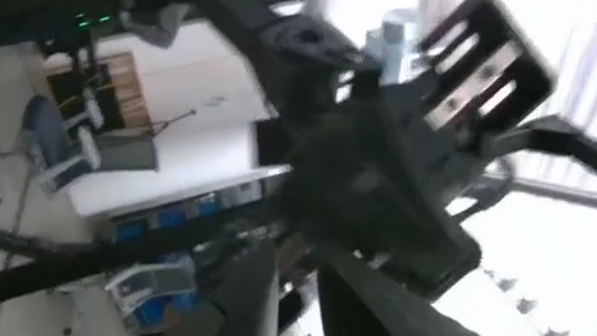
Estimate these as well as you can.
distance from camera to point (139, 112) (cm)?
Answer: 494.8 cm
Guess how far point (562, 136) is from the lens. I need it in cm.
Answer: 73.2 cm
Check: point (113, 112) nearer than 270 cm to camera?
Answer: no
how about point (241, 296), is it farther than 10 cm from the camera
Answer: no
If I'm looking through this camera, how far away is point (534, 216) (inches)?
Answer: 80.1 in
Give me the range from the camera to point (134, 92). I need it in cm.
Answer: 488.5 cm
